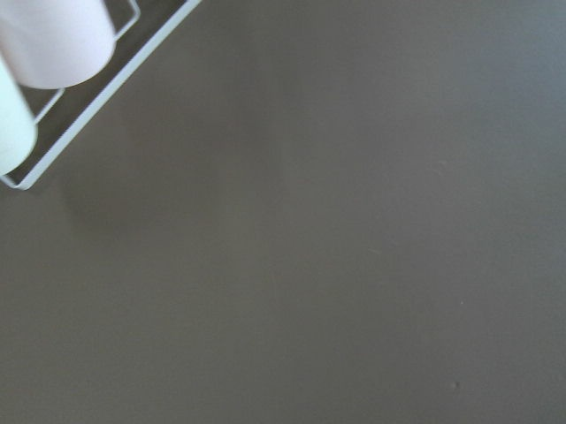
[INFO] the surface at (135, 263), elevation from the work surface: 0 cm.
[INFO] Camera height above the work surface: 35 cm.
